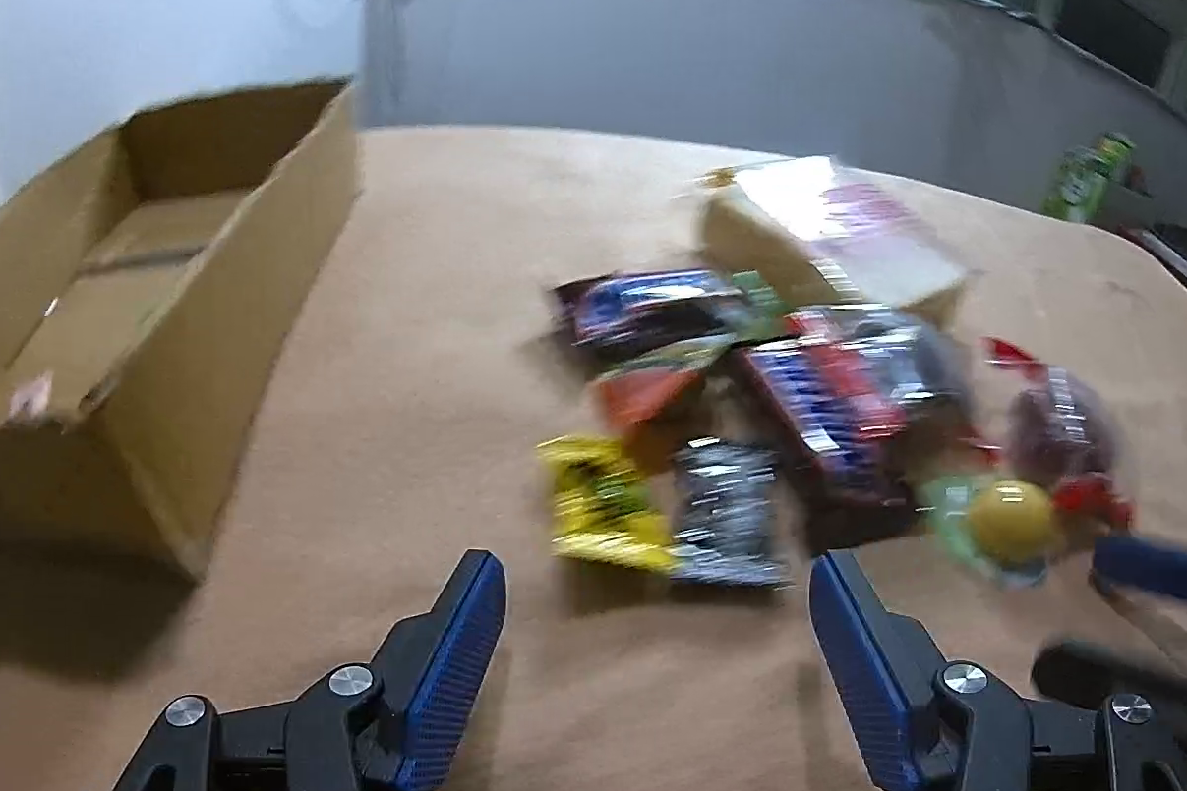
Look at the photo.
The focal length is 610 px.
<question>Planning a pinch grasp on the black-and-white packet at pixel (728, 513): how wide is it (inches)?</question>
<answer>1.0 in.</answer>
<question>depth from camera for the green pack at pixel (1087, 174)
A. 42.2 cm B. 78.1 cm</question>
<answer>B</answer>
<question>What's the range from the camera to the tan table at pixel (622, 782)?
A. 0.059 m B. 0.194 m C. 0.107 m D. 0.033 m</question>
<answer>C</answer>
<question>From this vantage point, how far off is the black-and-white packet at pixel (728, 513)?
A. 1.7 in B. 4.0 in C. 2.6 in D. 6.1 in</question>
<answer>D</answer>
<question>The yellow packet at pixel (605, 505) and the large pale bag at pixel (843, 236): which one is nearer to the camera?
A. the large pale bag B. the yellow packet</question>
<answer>B</answer>
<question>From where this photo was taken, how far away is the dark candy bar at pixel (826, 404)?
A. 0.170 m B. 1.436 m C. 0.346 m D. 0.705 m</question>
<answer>A</answer>
